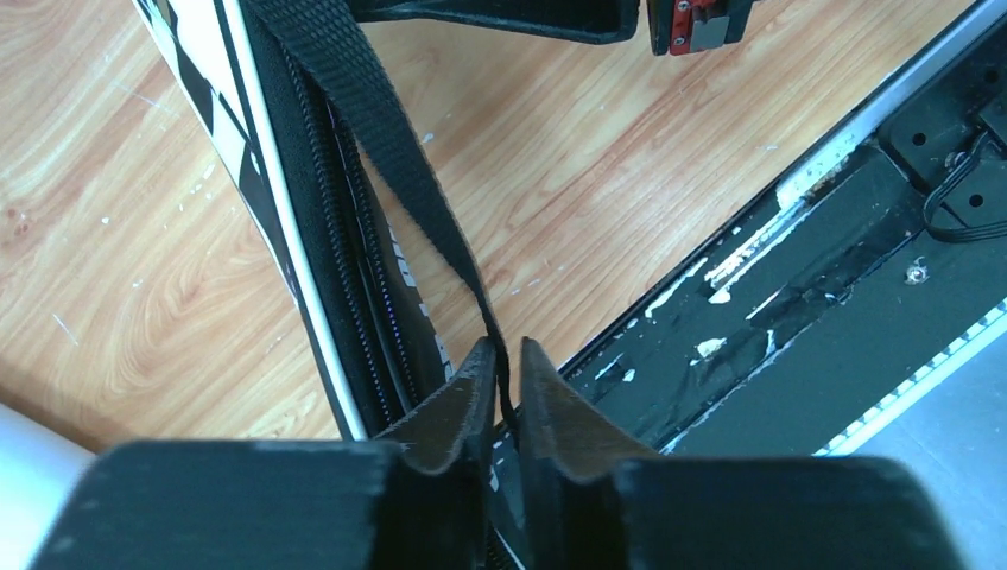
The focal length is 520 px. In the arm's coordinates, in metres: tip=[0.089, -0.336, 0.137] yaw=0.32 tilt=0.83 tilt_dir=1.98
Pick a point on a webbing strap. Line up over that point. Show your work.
Webbing strap: pixel (356, 107)
Where the gripper would land: (531, 308)
Error right in the image: about -0.029 m
Error up in the image: about 0.059 m
Image right, in the arm's axes = (cos(yaw), sin(yaw)) = (cos(0.32), sin(0.32)) = (0.949, 0.315)
Image up, in the arm's axes = (-sin(yaw), cos(yaw)) = (-0.315, 0.949)
Move = error right * image right + error up * image up = -0.029 * (0.949, 0.315) + 0.059 * (-0.315, 0.949) = (-0.046, 0.047) m
New position = tip + move = (0.089, -0.336) + (-0.046, 0.047) = (0.043, -0.289) m
Distance to move = sqrt((-0.046)^2 + 0.047^2) = 0.066 m
Lined up before the move (within 0.02 m)? 0.066 >= 0.02, so no
